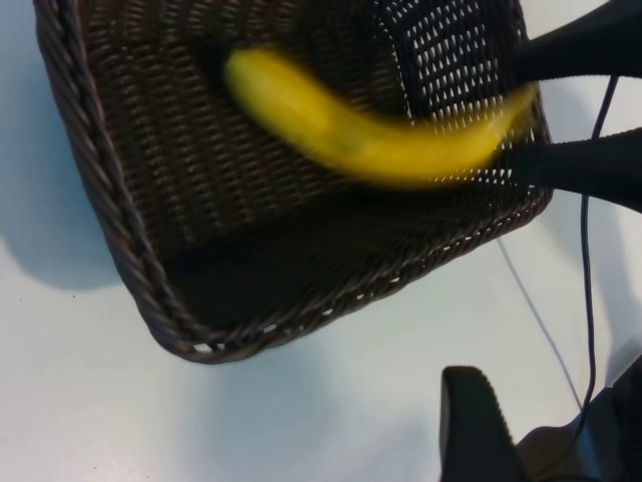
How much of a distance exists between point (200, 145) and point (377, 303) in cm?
19.0

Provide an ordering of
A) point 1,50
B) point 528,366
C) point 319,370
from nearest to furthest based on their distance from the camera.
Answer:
point 1,50
point 319,370
point 528,366

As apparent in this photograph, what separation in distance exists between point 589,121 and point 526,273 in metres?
0.222

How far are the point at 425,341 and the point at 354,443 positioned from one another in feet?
0.344

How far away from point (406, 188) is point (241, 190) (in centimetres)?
13.3

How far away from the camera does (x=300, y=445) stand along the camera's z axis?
0.369 metres

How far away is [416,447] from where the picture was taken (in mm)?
438

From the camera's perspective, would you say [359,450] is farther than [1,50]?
Yes

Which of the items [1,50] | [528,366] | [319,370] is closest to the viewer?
[1,50]

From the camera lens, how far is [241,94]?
0.331m

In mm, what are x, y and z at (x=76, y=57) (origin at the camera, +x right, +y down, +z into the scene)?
(-93, -64, 194)

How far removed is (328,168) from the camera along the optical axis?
37.7 centimetres

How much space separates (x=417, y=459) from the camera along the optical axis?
1.436 ft

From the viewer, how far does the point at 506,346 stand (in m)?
0.511

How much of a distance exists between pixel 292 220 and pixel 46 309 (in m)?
0.154

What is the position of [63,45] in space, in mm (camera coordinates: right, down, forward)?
(-98, -68, 193)

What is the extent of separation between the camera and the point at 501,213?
0.334 meters

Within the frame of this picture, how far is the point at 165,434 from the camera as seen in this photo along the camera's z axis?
0.312m

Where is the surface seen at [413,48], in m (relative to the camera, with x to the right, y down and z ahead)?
(0.067, -0.139, 0.402)

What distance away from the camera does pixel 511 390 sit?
513mm

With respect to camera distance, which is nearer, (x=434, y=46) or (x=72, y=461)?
(x=72, y=461)

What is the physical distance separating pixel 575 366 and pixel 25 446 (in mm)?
531

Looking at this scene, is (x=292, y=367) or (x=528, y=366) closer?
(x=292, y=367)
